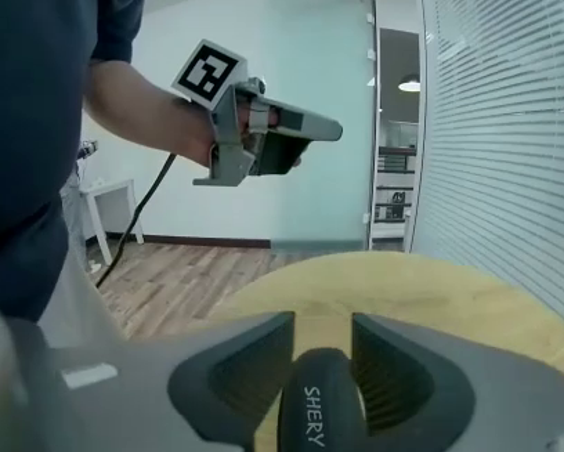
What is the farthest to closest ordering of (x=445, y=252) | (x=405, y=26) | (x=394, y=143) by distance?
(x=394, y=143) → (x=405, y=26) → (x=445, y=252)

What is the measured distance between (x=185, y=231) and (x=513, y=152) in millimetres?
2749

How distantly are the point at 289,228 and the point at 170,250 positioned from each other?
140.0cm

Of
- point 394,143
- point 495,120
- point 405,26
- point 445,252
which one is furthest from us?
point 394,143

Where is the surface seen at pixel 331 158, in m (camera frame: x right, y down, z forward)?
(0.423, -0.601, 1.744)

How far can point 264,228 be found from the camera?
2182 mm

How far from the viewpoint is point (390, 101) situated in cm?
182.4

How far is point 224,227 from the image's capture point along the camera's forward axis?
2.304 m

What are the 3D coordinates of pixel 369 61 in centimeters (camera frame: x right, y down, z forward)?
(69.3, -140.9, 136.3)

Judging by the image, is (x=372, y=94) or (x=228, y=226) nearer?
(x=372, y=94)

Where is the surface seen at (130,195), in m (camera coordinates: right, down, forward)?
(-1.940, -0.355, 2.443)

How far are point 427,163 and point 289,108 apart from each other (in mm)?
740

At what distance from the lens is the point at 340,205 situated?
6.176ft

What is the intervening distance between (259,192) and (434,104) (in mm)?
1670

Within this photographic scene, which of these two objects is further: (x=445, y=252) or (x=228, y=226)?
(x=228, y=226)

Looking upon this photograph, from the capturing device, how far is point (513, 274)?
0.274m

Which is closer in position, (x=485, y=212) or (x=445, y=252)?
(x=485, y=212)

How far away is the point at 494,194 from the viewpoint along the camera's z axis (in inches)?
13.23

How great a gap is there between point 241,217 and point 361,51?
6.395 ft

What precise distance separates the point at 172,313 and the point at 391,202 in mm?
2670

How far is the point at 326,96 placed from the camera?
156.9 cm

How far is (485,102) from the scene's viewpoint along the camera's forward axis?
12.84 inches

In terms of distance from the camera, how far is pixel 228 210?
221.0 centimetres
